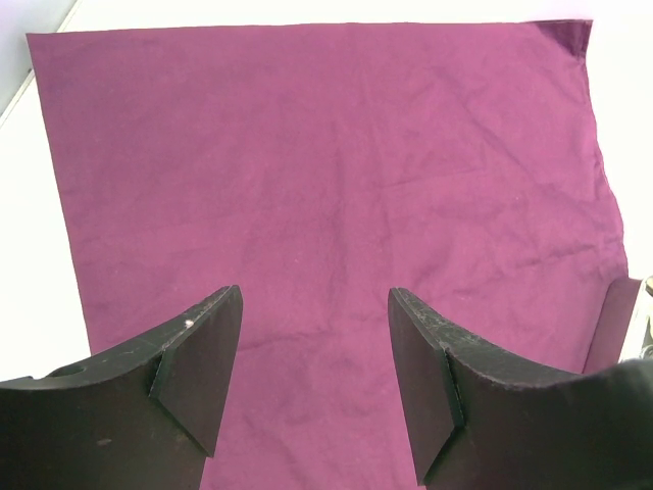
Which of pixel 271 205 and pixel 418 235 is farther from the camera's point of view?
pixel 418 235

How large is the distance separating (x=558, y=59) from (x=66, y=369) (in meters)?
0.60

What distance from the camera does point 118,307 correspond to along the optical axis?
332mm

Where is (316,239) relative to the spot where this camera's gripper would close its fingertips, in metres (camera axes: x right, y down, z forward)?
(-0.006, -0.027, 0.239)

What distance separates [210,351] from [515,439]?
0.273ft

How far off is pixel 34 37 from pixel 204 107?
0.14 meters

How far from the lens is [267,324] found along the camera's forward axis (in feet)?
1.20

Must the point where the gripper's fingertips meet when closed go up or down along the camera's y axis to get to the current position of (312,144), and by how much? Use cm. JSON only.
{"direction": "up", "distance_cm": 12.2}

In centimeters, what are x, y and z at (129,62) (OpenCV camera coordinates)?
(-17.9, -16.8, 35.4)

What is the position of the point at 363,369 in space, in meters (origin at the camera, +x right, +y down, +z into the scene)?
(0.034, 0.115, 0.389)

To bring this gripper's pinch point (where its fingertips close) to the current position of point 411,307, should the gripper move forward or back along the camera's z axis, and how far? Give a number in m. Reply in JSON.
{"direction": "back", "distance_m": 0.031}

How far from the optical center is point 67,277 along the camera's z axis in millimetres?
324

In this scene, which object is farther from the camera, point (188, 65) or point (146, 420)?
point (188, 65)

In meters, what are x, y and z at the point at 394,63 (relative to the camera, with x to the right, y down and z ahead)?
(0.071, -0.203, 0.432)

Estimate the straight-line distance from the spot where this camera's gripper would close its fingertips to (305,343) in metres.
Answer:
0.24

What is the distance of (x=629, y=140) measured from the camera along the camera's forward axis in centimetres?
52.6

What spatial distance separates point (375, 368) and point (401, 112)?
0.27 meters

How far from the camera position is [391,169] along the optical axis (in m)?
0.42

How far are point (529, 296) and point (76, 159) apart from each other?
47.5 cm

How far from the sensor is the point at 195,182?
361mm

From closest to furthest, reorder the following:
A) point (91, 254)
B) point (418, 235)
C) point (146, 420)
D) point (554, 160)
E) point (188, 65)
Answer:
point (146, 420)
point (91, 254)
point (188, 65)
point (418, 235)
point (554, 160)

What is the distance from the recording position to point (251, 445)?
35.2cm

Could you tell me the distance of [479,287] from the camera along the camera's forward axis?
435 millimetres

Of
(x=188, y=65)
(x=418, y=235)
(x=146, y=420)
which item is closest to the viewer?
(x=146, y=420)

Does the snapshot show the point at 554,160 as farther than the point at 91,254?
Yes

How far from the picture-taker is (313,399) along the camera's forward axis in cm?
37.2

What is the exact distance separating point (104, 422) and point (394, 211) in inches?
14.72
